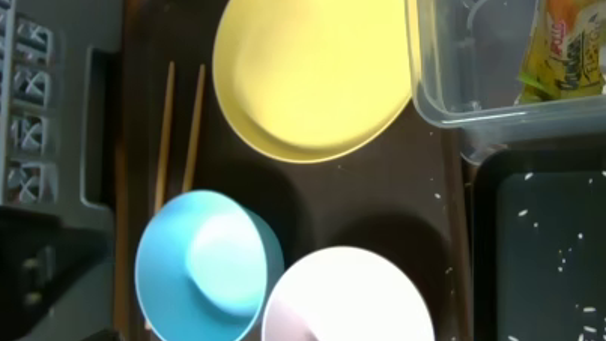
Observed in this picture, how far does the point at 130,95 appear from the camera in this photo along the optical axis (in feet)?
1.603

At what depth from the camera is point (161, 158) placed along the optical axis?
0.454 m

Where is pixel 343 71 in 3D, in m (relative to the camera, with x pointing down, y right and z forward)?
(-0.077, 0.032, 0.382)

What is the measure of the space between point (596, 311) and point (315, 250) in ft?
0.650

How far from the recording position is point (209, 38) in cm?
45.0

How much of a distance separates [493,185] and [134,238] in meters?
0.319

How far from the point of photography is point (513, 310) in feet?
0.979

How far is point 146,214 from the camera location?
45.8cm

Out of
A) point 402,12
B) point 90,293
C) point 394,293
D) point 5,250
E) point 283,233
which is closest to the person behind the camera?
point 5,250

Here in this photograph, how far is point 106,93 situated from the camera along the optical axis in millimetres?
496

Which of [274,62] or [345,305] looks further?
[274,62]

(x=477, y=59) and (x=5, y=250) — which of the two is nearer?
(x=5, y=250)

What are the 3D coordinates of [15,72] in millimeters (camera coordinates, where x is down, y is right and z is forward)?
(-78, -230, 428)

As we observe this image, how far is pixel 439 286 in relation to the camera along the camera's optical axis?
0.323 metres

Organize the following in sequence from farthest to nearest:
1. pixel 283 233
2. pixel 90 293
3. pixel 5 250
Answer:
1. pixel 90 293
2. pixel 283 233
3. pixel 5 250

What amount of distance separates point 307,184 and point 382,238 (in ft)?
0.247

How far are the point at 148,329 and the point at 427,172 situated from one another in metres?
0.281

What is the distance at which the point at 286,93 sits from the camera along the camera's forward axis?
0.403 m

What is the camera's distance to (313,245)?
375 millimetres

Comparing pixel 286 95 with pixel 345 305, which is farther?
pixel 286 95

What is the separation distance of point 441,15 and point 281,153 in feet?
0.527

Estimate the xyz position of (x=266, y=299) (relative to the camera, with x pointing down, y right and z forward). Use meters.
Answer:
(0.091, -0.025, 0.346)

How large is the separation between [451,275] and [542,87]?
0.141 m
